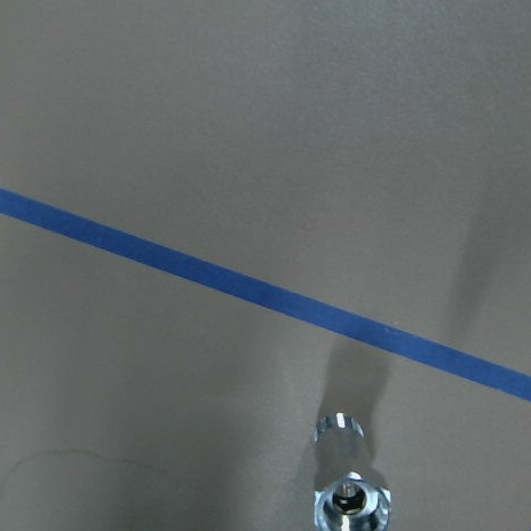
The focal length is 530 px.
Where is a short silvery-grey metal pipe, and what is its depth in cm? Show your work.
Location: (350, 492)
Edges: (315, 480), (383, 480)
Span in pixels = 383 - 315 = 68 px
Physical span ≈ 2.2 cm
Depth = focal length · physical span / span in pixels = 530 · 2.2 / 68 = 17.1 cm
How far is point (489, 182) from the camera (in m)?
0.21
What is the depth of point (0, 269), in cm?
22.1
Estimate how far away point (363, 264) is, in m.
0.21
